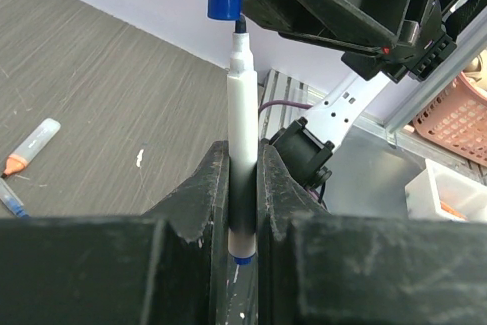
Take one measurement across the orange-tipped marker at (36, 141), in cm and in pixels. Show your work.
Real size ≈ 9.8 cm
Endpoints: (2, 176), (56, 122)
Apparent size = √((56 − 2)² + (176 − 122)²) = 76 px
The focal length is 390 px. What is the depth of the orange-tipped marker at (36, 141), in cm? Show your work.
Depth = focal length × real size ÷ apparent size = 390 × 9.8 ÷ 76 = 50.3 cm
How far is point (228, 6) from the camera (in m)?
0.102
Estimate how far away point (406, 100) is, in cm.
82.9
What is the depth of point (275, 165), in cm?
11.7
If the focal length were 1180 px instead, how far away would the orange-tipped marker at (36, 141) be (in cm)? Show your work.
Depth = focal length × real size ÷ apparent size = 1180 × 9.8 ÷ 76 = 152.2 cm
